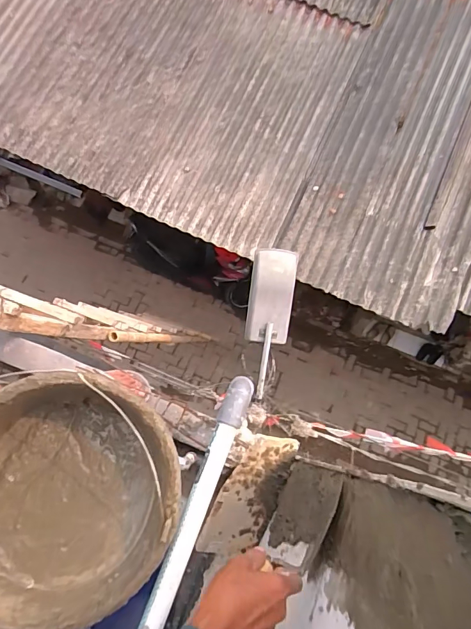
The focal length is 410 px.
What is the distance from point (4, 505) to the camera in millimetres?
466

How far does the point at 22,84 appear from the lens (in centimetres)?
229.7

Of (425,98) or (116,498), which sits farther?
(425,98)

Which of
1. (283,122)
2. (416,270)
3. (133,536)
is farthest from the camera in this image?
(283,122)

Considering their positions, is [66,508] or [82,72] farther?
[82,72]

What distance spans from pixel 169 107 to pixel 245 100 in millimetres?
453

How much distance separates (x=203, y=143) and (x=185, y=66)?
534 millimetres

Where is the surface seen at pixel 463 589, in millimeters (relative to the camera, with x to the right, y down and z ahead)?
(162, 196, 290)

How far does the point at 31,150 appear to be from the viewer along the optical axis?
2.286 meters

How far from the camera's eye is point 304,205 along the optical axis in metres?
2.312

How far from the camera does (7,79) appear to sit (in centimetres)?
233.1

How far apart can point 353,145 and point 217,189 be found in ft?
2.718

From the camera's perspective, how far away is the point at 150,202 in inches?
90.82

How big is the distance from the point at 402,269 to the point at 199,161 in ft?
4.228

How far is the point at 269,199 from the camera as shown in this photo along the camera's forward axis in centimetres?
230.2

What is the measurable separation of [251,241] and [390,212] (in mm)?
790

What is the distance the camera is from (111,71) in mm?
2417

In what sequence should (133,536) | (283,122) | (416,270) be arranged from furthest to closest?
(283,122), (416,270), (133,536)

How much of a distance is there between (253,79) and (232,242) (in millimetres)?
1043

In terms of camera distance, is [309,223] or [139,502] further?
[309,223]

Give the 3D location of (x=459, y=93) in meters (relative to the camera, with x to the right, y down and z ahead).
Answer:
(1.299, -1.285, 2.365)

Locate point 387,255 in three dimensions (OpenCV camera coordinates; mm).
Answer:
(838, -323, 2245)

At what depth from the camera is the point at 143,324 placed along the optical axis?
7.659 feet
